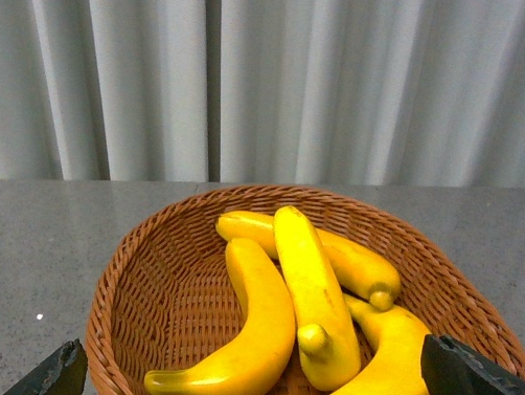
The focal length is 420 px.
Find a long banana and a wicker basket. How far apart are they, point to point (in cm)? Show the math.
Long banana: pixel (326, 335), depth ≈ 22.7 cm
Wicker basket: pixel (166, 309), depth ≈ 34.8 cm
Gap across the image ≈ 9.9 cm
Depth gap = 34.8 - 22.7 = 12.1 cm
Total distance = √(gap across the image² + depth gap²) = √(9.9² + 12.1²) = 15.6 cm
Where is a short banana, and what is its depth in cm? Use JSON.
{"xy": [241, 370], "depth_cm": 25.7}
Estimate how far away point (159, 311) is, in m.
0.339
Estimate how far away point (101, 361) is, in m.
0.229
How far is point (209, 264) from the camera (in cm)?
41.0
